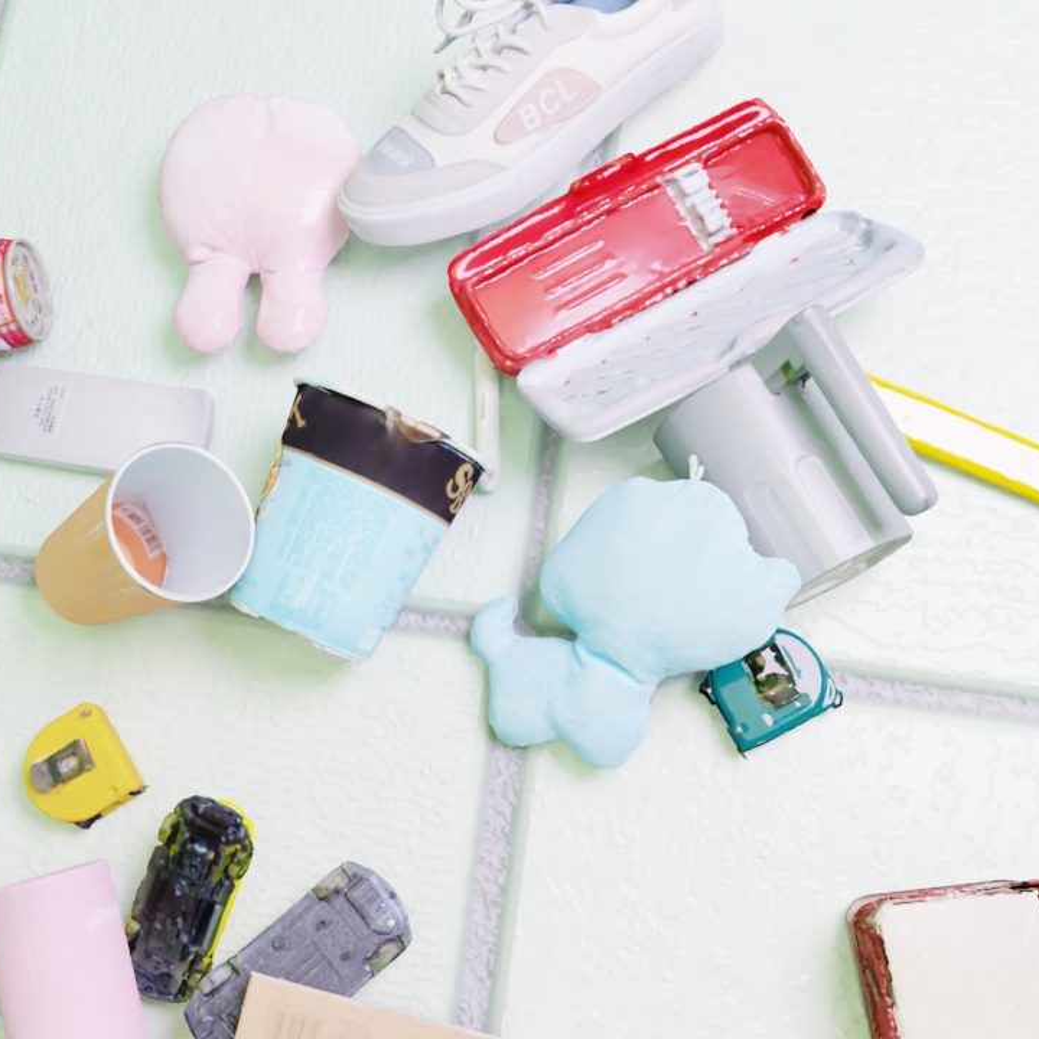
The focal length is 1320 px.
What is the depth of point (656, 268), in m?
0.65
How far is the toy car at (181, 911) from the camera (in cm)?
66.9
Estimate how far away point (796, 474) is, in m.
0.58
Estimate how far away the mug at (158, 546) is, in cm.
67.5
